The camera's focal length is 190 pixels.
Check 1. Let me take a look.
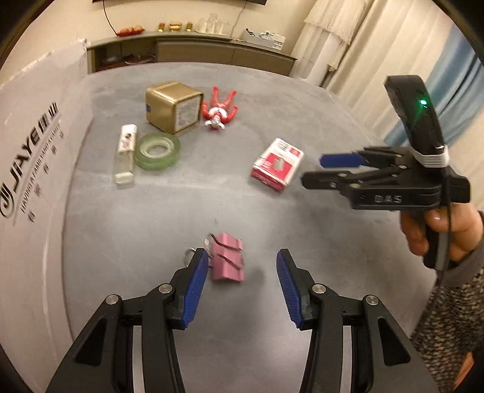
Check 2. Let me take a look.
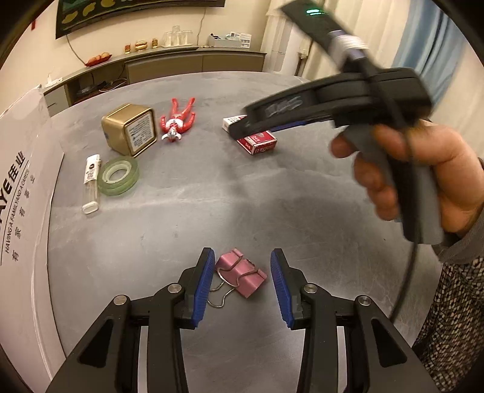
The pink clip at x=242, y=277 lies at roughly 12.0 centimeters from the camera.
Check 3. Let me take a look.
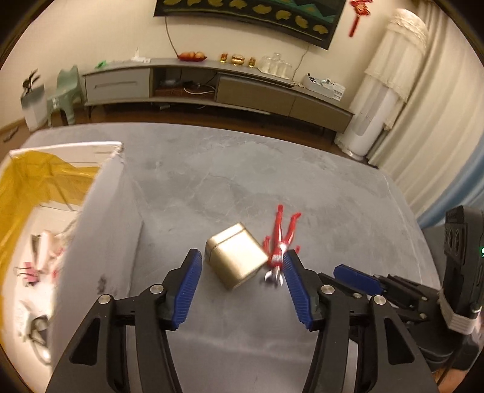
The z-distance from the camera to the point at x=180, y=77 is 125.6 centimeters.
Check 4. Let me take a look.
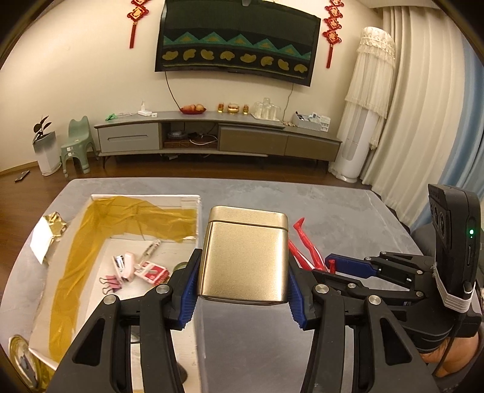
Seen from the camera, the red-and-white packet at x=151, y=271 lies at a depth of 26.8 centimeters.
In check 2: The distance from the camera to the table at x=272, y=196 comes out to 17.6 centimeters.
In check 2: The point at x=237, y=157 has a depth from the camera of 20.3 centimeters.
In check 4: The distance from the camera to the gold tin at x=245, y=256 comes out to 9.0 centimeters.
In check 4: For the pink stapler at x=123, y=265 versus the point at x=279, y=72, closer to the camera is the pink stapler at x=123, y=265.
